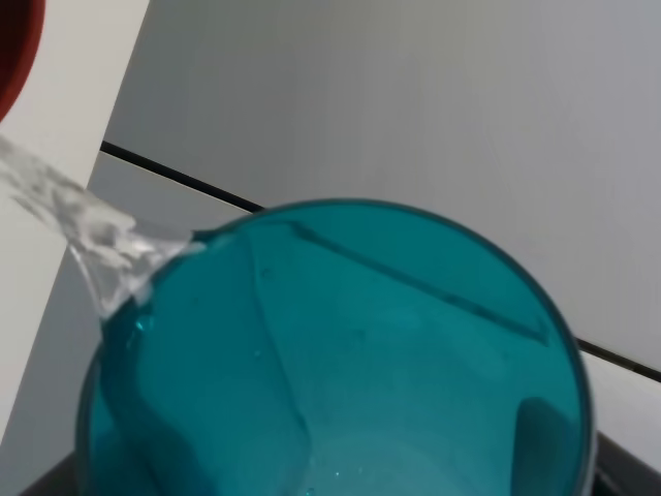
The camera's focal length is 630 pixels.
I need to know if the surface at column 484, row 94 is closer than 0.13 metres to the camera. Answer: No.
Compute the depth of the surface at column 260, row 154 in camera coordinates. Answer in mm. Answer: 364 millimetres.
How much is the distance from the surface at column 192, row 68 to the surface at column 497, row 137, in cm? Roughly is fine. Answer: 18 centimetres.
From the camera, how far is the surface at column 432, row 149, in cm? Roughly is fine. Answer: 34 centimetres.
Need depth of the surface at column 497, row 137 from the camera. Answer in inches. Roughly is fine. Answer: 13 inches.
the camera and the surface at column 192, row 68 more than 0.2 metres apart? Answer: Yes.
